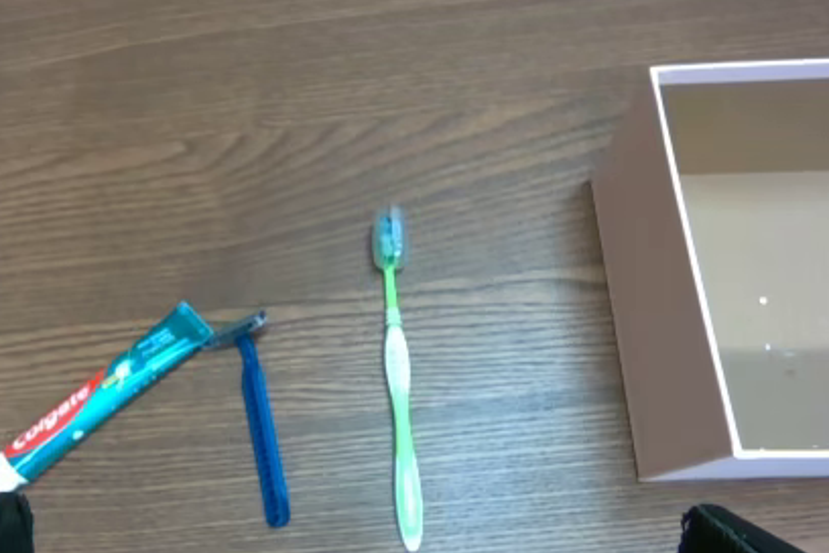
Prompt: Which would survive longer if the image were gradually cropped from the left: the toothpaste tube at column 92, row 403 or the blue razor at column 259, row 432?
Response: The blue razor.

Prompt: Of the two ends of the x-interval covering the blue razor at column 259, row 432 and the toothpaste tube at column 92, row 403, which, left or right, is set by the blue razor at column 259, row 432?
Response: Right.

